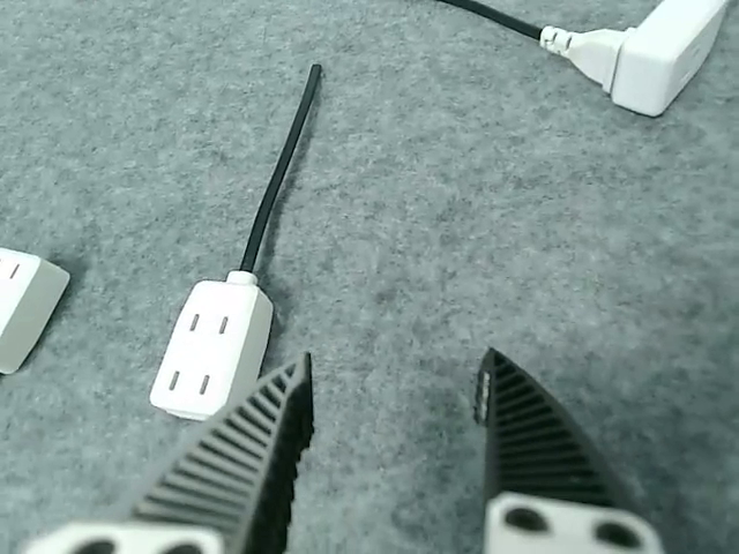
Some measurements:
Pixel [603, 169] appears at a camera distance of 18.9 centimetres.
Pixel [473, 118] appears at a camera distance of 21.0 centimetres.
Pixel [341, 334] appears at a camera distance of 17.9 centimetres.
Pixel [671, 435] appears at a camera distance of 14.6 centimetres.
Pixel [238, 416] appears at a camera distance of 10.0 centimetres.
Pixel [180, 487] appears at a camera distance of 8.5 centimetres.
